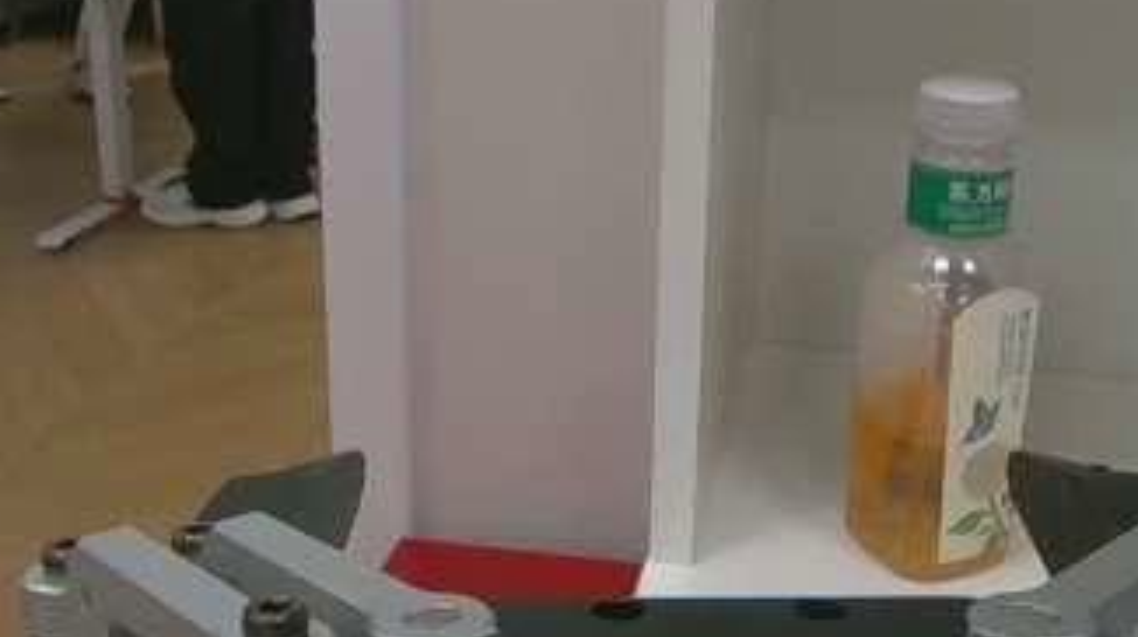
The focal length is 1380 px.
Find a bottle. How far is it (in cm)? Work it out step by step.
Position in the image: (943, 386)
Endpoints: (863, 321), (1034, 337)
Span in the image = √((1034 − 863)² + (337 − 321)²) = 172 px
Physical span ≈ 6.7 cm
Depth = focal length × physical span ÷ span in the image = 1380 × 6.7 ÷ 172 = 53.8 cm
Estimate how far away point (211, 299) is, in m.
2.76
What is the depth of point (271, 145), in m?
3.14
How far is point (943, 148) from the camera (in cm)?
53.1
